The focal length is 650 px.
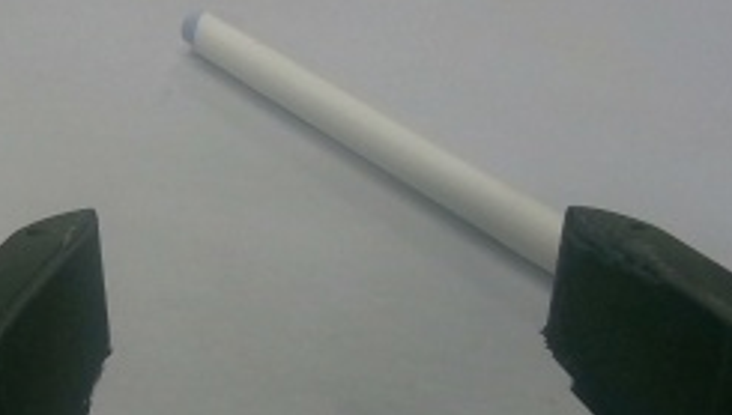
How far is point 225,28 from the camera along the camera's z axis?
0.200 m

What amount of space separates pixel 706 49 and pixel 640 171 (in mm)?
57

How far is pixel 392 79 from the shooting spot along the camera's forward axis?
20.3 centimetres

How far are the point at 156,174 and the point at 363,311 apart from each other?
71 mm

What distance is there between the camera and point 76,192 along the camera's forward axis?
0.566ft

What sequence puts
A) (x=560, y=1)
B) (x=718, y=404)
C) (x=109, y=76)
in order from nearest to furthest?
(x=718, y=404)
(x=109, y=76)
(x=560, y=1)

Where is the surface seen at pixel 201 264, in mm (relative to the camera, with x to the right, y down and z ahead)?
(-41, 14, 159)

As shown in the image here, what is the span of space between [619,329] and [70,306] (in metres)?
0.072

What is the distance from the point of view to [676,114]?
195 mm

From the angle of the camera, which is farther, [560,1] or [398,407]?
[560,1]

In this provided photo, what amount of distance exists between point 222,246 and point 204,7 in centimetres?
10.3

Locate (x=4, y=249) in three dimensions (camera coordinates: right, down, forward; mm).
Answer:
(-48, 5, 81)

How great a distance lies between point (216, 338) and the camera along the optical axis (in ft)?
0.480

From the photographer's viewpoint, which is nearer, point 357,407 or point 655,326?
point 655,326

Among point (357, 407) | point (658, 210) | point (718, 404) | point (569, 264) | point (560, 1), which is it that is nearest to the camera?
point (718, 404)

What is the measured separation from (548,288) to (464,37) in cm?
9.3

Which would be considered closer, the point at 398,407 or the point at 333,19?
the point at 398,407

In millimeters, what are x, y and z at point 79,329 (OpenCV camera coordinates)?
(-39, 17, 83)

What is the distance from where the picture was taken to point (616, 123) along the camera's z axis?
0.192 m

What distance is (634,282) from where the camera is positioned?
8.6cm

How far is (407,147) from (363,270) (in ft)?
0.115

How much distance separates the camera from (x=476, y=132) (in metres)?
0.189

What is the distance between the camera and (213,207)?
171mm
